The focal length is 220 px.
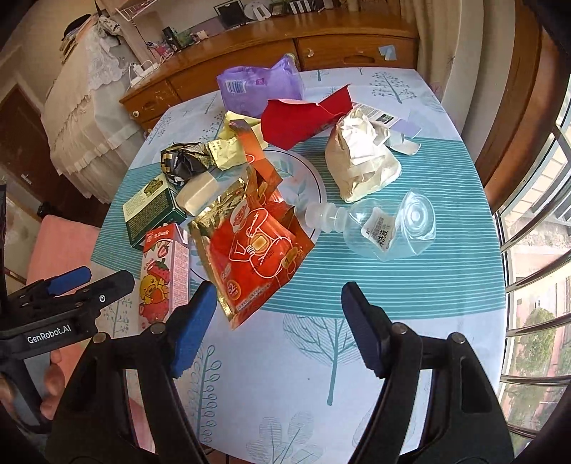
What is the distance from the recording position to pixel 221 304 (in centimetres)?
21.6

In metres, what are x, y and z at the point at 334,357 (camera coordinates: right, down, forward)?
(0.049, 0.118, 0.165)

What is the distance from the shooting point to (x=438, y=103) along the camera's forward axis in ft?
0.874

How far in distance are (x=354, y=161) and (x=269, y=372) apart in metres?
0.205

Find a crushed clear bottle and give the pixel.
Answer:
[385,228]

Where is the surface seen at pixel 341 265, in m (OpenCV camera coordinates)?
(0.059, 0.039, 0.203)

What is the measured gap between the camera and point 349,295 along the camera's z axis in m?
0.101

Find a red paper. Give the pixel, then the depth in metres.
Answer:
(296, 121), 0.210 metres

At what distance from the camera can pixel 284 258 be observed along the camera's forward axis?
0.197m

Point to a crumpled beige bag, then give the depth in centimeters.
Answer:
(360, 161), 17.5 centimeters

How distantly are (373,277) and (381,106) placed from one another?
27.0 centimetres

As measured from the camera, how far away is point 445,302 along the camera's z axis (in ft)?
0.504

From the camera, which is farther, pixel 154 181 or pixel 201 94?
pixel 201 94

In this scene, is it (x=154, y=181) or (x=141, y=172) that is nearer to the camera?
(x=154, y=181)

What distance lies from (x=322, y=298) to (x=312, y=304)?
10 millimetres

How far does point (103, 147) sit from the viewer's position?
89.9cm

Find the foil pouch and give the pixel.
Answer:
[249,246]

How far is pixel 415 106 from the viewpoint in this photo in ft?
0.900

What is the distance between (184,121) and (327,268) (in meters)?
0.460

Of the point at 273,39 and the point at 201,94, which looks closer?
the point at 273,39

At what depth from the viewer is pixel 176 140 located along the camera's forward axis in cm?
40.9
